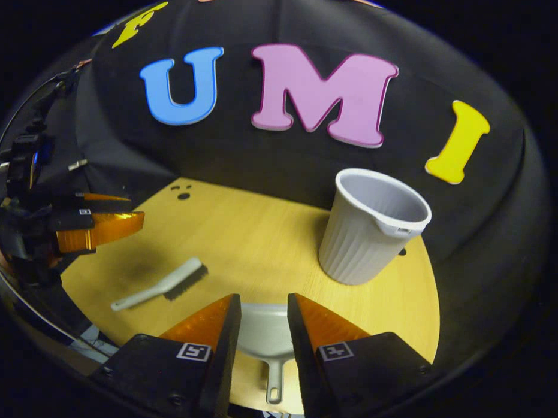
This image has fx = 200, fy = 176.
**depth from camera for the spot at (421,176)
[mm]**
433mm

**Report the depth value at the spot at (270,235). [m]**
0.569m

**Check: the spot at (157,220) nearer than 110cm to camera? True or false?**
true

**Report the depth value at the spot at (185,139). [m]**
0.570m

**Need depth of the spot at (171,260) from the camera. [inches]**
17.2in

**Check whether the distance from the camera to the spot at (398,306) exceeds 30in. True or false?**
false

